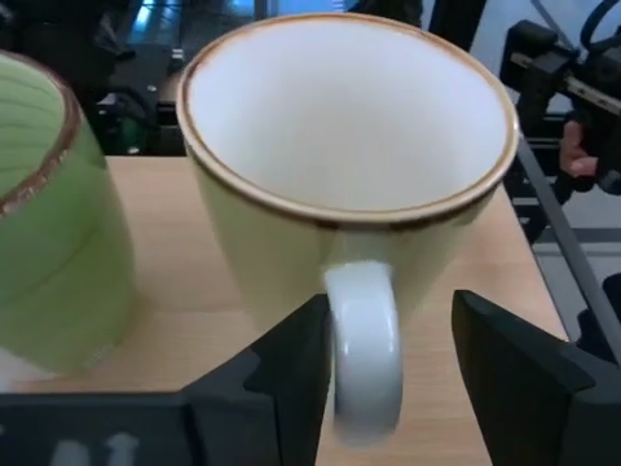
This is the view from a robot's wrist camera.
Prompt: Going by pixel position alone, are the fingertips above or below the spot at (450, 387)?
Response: Above.

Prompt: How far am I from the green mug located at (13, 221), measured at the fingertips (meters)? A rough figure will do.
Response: Approx. 0.10 meters.

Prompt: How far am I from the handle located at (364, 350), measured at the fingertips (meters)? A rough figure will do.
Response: Approx. 0.02 meters.

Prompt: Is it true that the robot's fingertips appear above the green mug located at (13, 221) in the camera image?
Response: No.

